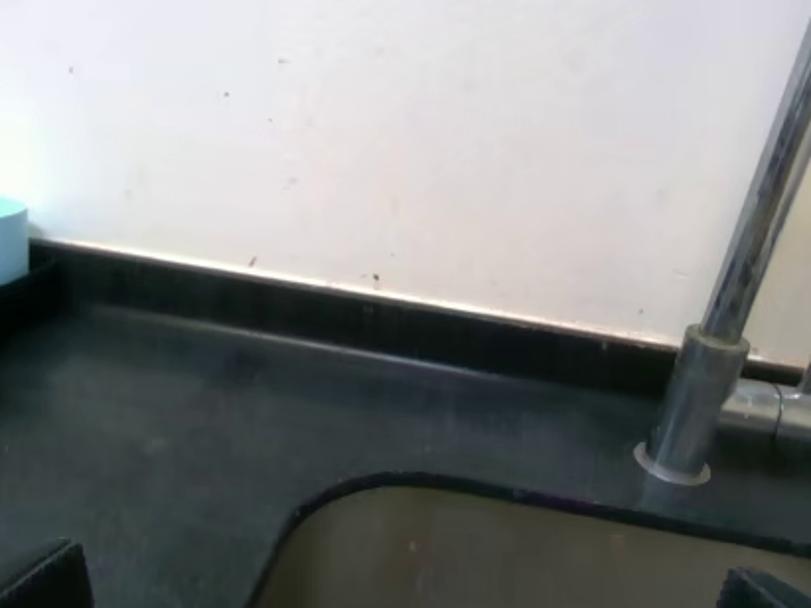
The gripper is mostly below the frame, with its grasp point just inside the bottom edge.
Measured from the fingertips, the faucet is 0.33 m away.
